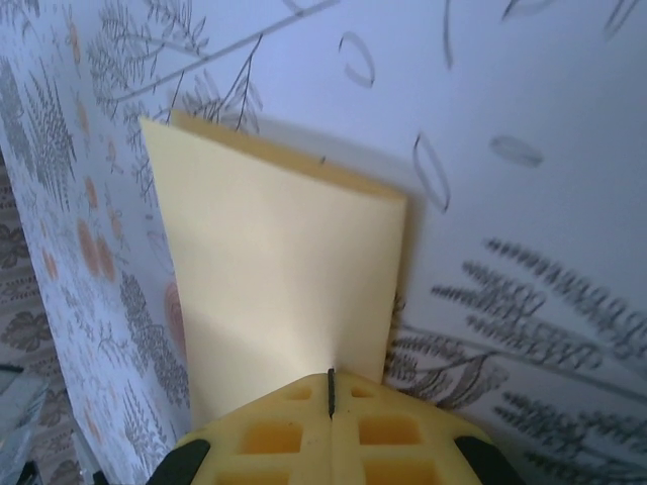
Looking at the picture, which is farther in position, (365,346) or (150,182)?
(150,182)

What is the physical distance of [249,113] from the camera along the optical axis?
97 millimetres

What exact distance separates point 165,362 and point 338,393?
14.4cm

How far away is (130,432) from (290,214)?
0.30 metres

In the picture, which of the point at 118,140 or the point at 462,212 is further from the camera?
the point at 118,140

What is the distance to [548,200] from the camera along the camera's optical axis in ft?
0.17

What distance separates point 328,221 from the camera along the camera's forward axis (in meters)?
0.08

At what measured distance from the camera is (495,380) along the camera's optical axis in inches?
2.54

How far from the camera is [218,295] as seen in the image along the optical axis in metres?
0.13

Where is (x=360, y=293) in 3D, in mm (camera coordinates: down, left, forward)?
(11, -7, 82)

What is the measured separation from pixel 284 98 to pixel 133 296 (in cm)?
16.4

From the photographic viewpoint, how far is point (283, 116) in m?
0.09

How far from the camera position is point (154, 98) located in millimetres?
134

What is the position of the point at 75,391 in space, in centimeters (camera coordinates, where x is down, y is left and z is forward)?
(19.4, 32.7, 50.7)

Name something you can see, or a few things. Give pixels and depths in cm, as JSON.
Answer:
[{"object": "sheet", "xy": [284, 274], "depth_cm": 9.8}]

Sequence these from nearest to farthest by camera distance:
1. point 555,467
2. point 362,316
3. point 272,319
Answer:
point 555,467, point 362,316, point 272,319

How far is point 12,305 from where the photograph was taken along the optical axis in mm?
595
